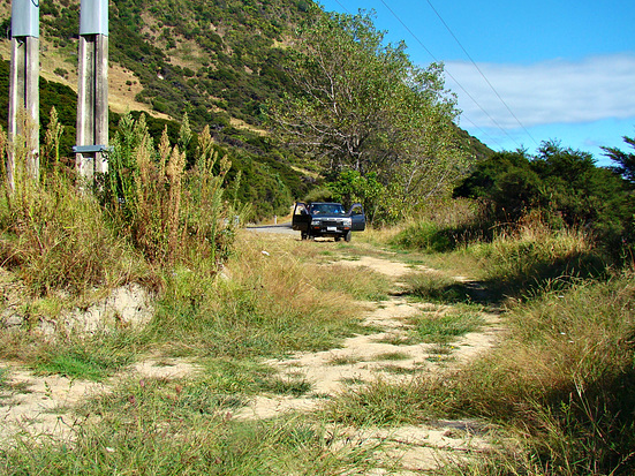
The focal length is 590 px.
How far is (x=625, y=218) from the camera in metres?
10.2

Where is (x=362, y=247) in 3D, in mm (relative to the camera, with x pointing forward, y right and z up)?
(16885, 1300, -263)

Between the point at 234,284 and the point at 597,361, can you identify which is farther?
the point at 234,284

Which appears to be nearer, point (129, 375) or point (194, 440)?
point (194, 440)

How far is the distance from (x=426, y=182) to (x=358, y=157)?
11.4ft

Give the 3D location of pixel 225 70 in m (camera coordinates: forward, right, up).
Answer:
(68.13, -10.71, 19.45)

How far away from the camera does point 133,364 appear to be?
4.32 meters

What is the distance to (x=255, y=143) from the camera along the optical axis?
2052 inches

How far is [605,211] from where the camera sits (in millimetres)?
11789

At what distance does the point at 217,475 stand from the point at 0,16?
50069 mm

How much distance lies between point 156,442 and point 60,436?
56cm

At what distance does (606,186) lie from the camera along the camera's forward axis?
12128mm

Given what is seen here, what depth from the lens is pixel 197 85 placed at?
6273cm

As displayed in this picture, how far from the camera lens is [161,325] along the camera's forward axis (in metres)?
5.25

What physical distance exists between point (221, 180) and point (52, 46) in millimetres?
49497

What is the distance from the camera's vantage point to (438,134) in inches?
1102

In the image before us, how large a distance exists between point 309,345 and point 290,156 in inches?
925

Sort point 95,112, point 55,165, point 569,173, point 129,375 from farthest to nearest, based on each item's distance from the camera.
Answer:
point 569,173
point 95,112
point 55,165
point 129,375

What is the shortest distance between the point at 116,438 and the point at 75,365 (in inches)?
64.2

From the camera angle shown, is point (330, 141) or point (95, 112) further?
point (330, 141)

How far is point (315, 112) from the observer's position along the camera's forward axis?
27208 millimetres

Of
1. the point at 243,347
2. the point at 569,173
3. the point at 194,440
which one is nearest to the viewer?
the point at 194,440

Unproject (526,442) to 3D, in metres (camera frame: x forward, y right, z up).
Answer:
(2.93, 1.05, -1.02)
